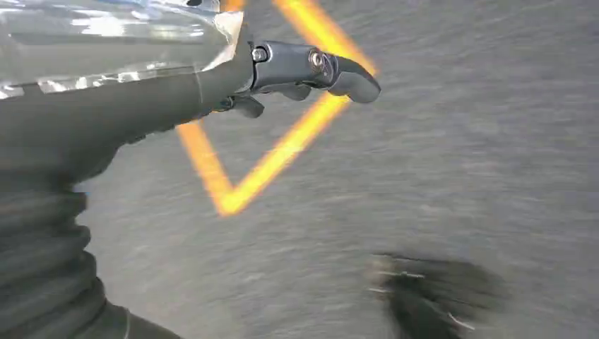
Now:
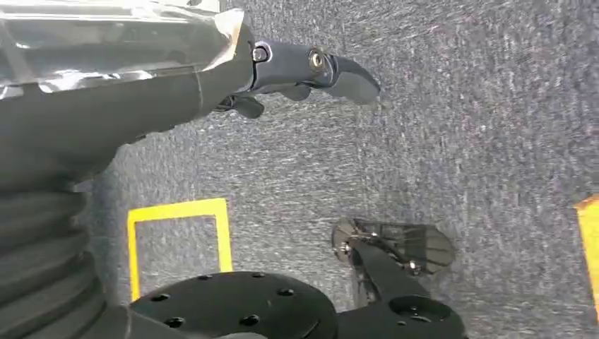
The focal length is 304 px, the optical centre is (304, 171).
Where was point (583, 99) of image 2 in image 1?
out of view
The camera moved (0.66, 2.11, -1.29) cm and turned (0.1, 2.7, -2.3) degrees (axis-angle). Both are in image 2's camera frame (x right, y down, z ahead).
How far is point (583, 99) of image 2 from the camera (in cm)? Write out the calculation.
Same point in image 1: out of view, so can't triangulate
Depth ~ 37.7 cm
